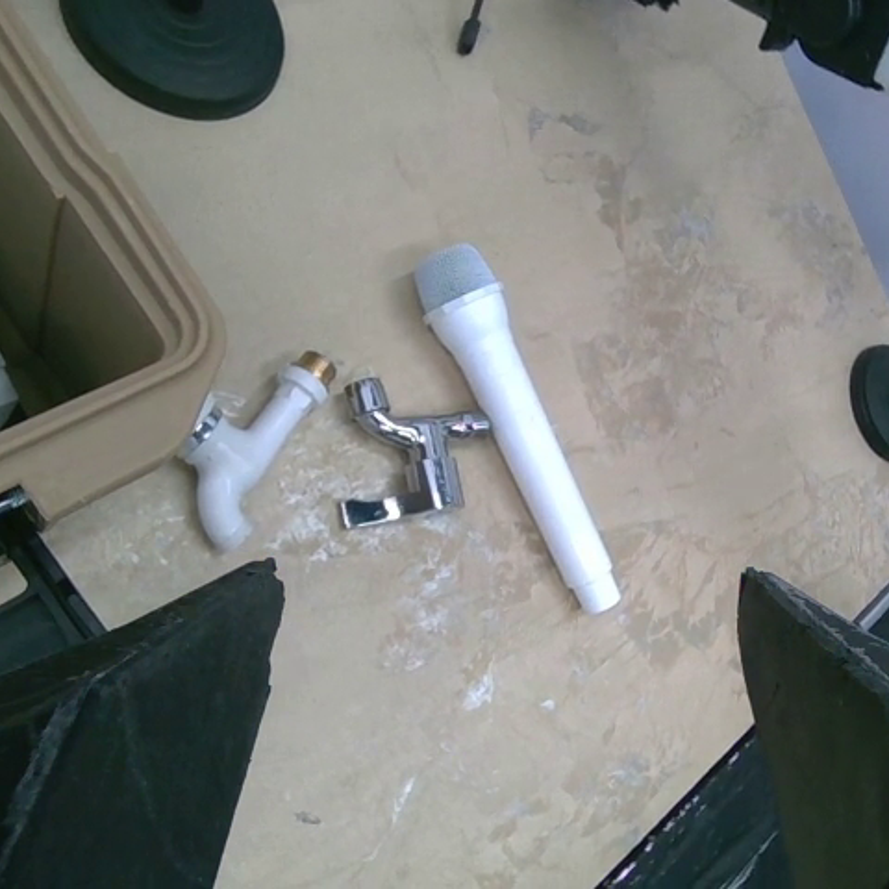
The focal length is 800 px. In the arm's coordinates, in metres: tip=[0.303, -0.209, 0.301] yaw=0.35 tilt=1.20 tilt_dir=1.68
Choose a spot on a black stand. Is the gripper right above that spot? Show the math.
Black stand: pixel (189, 54)
Going straight down, the gripper lands at: (214, 644)
Error right in the picture ≈ -0.053 m
Error up in the picture ≈ 0.298 m
Picture right, in the arm's axes = (cos(yaw), sin(yaw)) = (cos(0.35), sin(0.35)) = (0.939, 0.343)
Picture up, in the arm's axes = (-sin(yaw), cos(yaw)) = (-0.343, 0.939)
Move = error right × picture right + error up × picture up = -0.053 × (0.939, 0.343) + 0.298 × (-0.343, 0.939) = (-0.152, 0.262) m
New position = tip + move = (0.303, -0.209) + (-0.152, 0.262) = (0.151, 0.053) m
Distance to move = √((-0.152)² + 0.262²) = 0.303 m
Lined up (within 0.02 m)? 0.303 ≥ 0.02, so no
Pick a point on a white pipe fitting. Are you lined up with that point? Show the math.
White pipe fitting: pixel (226, 452)
Going straight down, the gripper lands at: (214, 644)
Error right in the picture ≈ -0.010 m
Error up in the picture ≈ 0.088 m
Picture right, in the arm's axes = (cos(yaw), sin(yaw)) = (cos(0.35), sin(0.35)) = (0.939, 0.343)
Picture up, in the arm's axes = (-sin(yaw), cos(yaw)) = (-0.343, 0.939)
Move = error right × picture right + error up × picture up = -0.010 × (0.939, 0.343) + 0.088 × (-0.343, 0.939) = (-0.040, 0.079) m
New position = tip + move = (0.303, -0.209) + (-0.040, 0.079) = (0.263, -0.130) m
Distance to move = √((-0.040)² + 0.079²) = 0.089 m
Lined up (within 0.02 m)? 0.089 ≥ 0.02, so no
